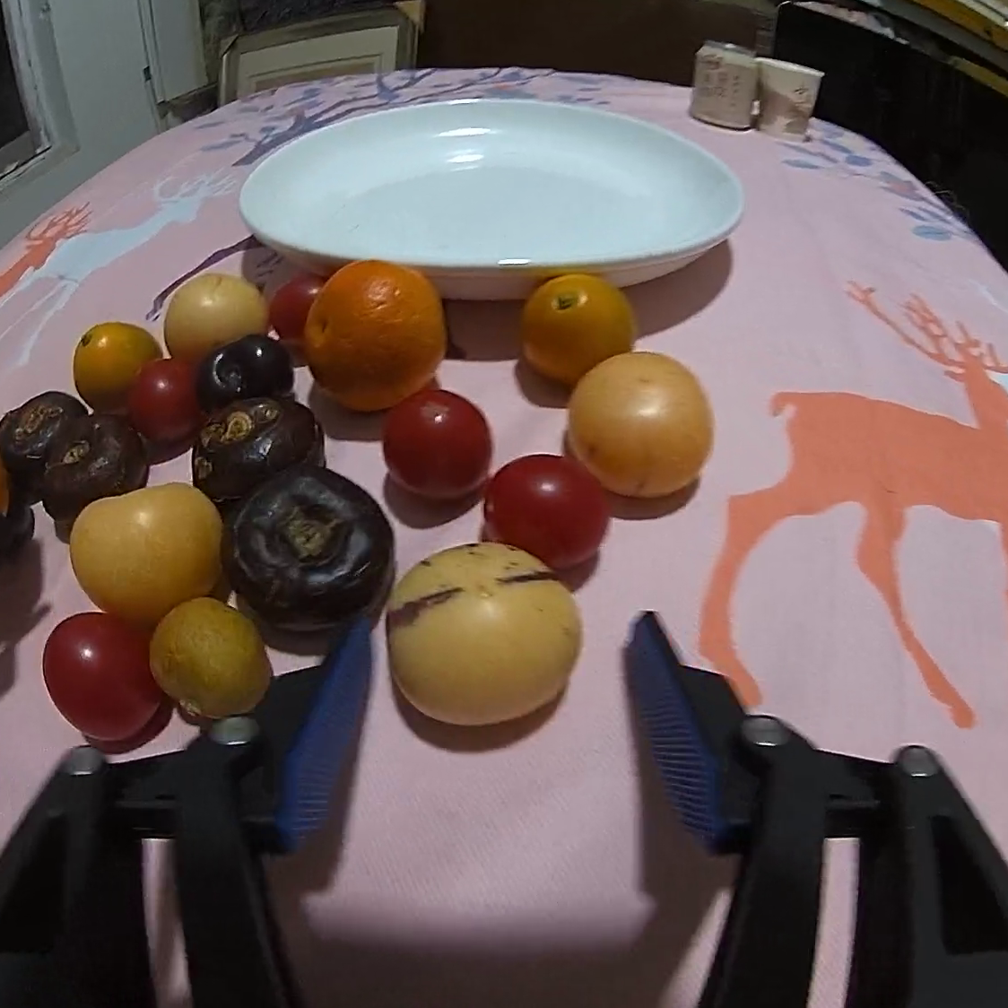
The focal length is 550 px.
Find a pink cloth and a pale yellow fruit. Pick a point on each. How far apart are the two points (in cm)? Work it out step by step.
Pink cloth: at (507, 882), depth ≈ 9.1 cm
Pale yellow fruit: at (482, 627), depth ≈ 9.9 cm
Offset in the image plane ≈ 5.5 cm
Depth offset = 9.9 − 9.1 = 0.8 cm
Total distance = √(offset in the image plane² + depth offset²) = √(5.5² + 0.8²) = 5.6 cm
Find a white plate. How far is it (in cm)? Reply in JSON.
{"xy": [482, 194], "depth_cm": 27.4}
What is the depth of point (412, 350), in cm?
15.3
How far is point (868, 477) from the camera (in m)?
0.157
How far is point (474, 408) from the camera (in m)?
0.142
